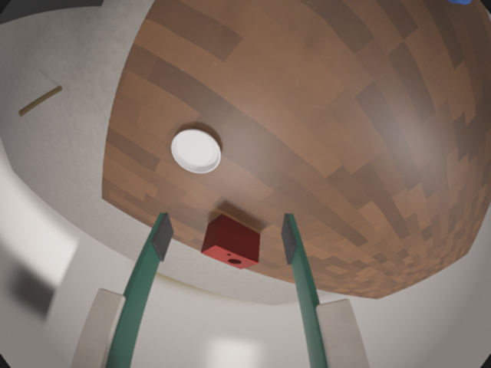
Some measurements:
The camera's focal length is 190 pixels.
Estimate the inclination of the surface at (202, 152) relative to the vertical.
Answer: 90 degrees
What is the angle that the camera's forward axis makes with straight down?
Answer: 44 degrees
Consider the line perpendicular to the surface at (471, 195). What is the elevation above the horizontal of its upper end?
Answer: 90 degrees
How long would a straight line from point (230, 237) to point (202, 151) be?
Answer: 15.3 centimetres
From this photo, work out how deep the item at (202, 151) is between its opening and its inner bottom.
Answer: 0.8 centimetres
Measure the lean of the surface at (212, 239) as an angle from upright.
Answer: 0 degrees
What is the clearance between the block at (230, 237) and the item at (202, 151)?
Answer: 10.1 centimetres
